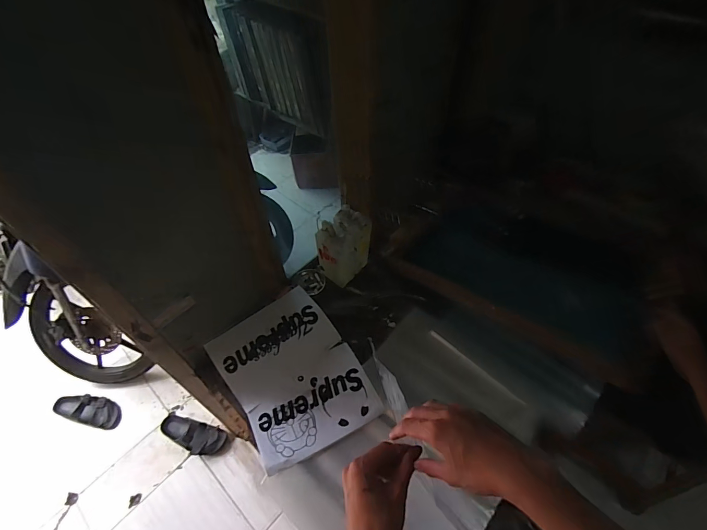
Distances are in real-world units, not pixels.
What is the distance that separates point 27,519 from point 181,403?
608 millimetres

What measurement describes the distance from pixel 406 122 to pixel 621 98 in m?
0.78

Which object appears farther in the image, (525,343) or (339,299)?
(339,299)

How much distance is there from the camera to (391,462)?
48.7cm

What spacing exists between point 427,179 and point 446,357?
631 mm

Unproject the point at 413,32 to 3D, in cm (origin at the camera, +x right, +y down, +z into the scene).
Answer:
(18.2, -70.5, 111.5)

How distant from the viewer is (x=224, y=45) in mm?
2098

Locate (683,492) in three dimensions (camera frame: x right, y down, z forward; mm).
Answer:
(1137, 784, 1266)

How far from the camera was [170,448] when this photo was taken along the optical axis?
4.849ft

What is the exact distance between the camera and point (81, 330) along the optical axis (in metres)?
1.48

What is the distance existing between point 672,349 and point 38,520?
2.07 m

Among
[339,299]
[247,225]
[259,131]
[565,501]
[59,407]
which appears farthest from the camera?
[259,131]

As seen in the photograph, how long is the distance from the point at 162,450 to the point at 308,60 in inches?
73.42

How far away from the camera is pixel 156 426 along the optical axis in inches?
60.53

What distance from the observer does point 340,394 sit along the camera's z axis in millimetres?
917

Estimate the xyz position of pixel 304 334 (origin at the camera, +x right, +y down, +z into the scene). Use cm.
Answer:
(-13.2, 18.8, 99.1)

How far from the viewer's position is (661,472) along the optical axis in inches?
51.16

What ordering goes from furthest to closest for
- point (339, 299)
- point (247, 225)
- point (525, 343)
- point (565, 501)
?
point (339, 299)
point (525, 343)
point (247, 225)
point (565, 501)

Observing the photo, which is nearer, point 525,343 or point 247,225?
point 247,225

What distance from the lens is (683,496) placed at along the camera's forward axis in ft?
4.16

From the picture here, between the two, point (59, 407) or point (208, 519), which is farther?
point (59, 407)

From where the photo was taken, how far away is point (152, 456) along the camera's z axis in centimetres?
146.6

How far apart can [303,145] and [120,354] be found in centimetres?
145.5
